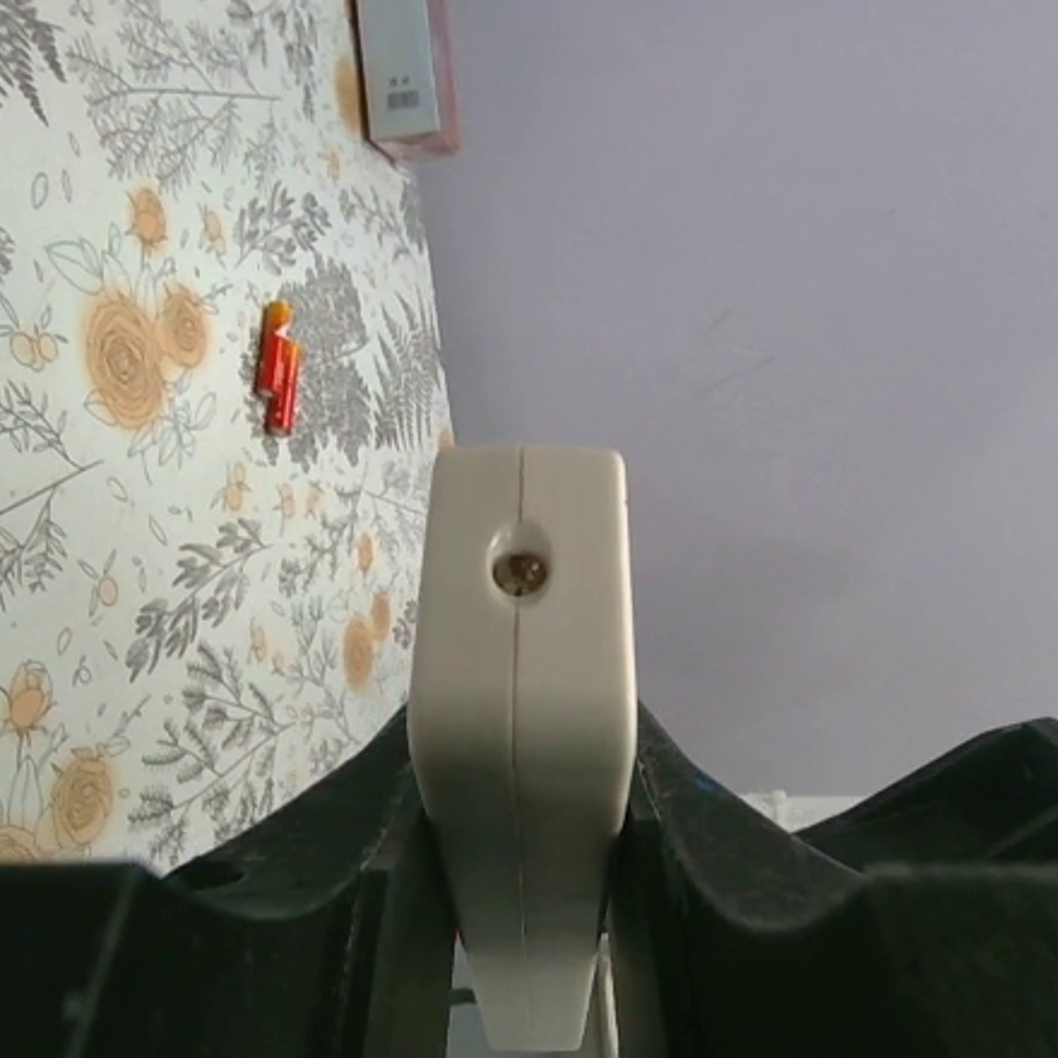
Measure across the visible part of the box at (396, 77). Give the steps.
Actual span ≈ 5.6 cm
Edges: (360, 81), (454, 72)
Span in pixels = √((454 - 360)² + (81 - 72)²) = 94 px
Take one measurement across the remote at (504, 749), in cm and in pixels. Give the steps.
Actual span ≈ 2.0 cm
Edges: (412, 749), (636, 749)
Span in pixels = 636 - 412 = 224 px
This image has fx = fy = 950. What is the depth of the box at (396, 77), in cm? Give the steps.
Depth = focal length × actual span / span in pixels = 950 × 5.6 / 94 = 56.6 cm
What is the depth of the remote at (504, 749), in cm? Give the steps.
Depth = focal length × actual span / span in pixels = 950 × 2.0 / 224 = 8.5 cm
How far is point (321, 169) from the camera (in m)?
0.47
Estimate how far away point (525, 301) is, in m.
0.69
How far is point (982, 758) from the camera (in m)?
0.22
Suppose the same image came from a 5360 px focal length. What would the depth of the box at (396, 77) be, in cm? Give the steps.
Depth = focal length × actual span / span in pixels = 5360 × 5.6 / 94 = 319.3 cm
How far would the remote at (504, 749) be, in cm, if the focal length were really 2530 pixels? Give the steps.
Depth = focal length × actual span / span in pixels = 2530 × 2.0 / 224 = 22.6 cm
